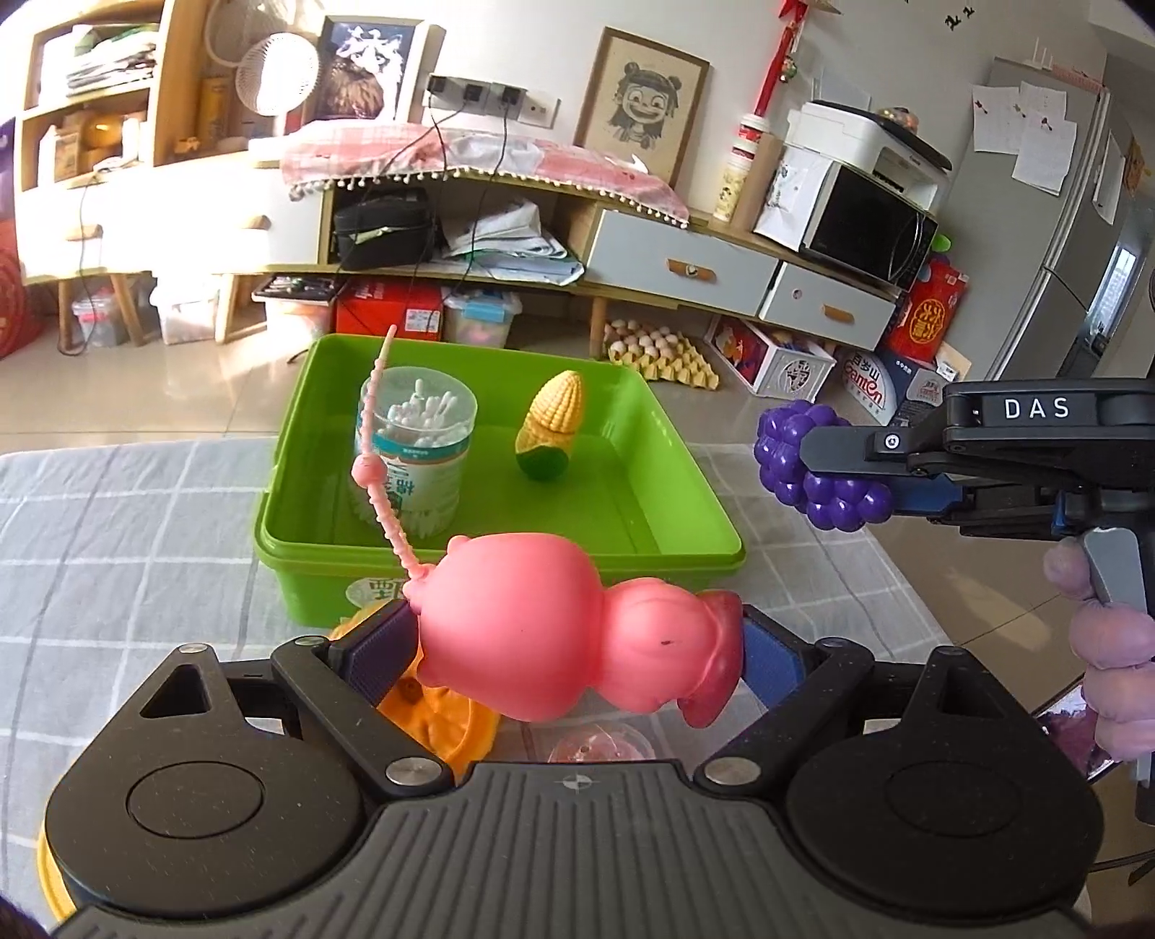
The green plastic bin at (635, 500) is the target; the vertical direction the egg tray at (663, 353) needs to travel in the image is down.
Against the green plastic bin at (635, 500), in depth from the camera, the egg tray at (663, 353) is farther.
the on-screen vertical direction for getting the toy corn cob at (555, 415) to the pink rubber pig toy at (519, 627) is down
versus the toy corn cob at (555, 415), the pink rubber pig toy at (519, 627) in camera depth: closer
